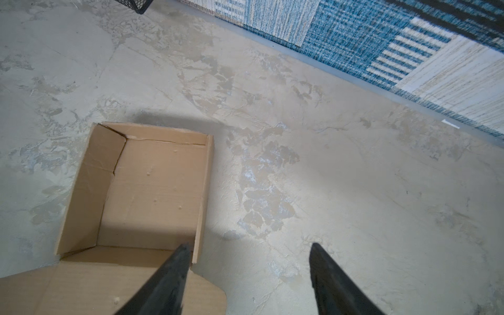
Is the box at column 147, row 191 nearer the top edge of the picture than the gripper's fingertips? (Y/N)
Y.
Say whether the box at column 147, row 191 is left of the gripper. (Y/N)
Y.
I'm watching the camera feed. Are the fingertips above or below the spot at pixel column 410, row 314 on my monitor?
Above.
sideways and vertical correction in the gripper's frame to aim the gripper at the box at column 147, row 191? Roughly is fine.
Left 15 centimetres, down 8 centimetres.
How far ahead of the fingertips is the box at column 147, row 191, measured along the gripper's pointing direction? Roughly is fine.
16 centimetres.
